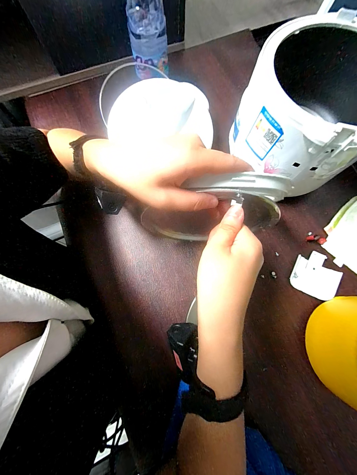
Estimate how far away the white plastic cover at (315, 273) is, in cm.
35.4
